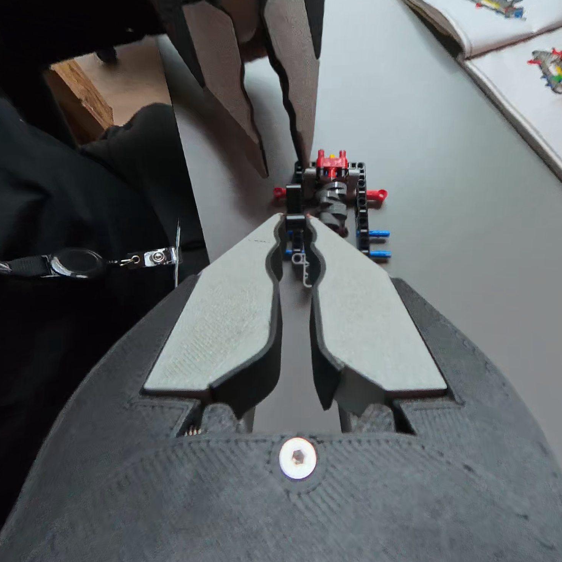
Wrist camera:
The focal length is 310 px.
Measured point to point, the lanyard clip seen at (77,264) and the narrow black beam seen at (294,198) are 0.16 meters apart.
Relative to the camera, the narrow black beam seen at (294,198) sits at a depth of 0.15 meters.
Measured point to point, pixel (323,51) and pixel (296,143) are 0.16 meters apart.
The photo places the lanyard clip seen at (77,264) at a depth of 0.22 meters.
